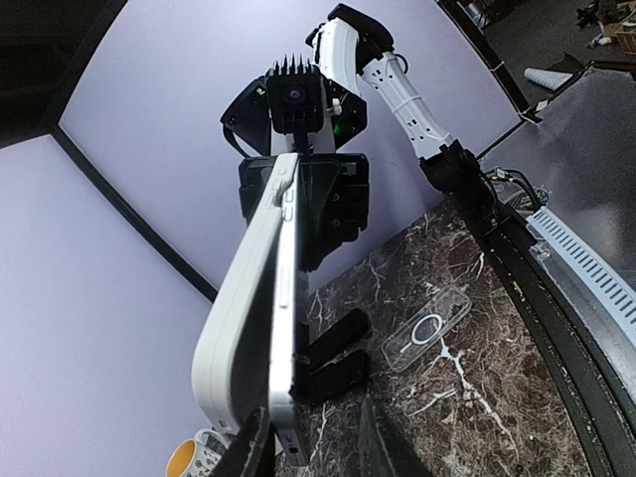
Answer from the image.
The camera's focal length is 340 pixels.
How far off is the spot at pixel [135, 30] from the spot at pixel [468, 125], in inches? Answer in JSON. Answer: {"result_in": 35.1}
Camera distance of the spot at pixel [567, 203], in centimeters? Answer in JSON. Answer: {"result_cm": 41.3}
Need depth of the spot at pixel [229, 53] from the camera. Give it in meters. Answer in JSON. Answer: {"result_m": 0.725}
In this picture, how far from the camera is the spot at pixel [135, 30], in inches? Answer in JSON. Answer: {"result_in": 27.9}
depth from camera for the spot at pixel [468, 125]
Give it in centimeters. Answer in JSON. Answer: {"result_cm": 72.8}
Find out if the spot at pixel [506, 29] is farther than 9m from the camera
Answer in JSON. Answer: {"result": false}
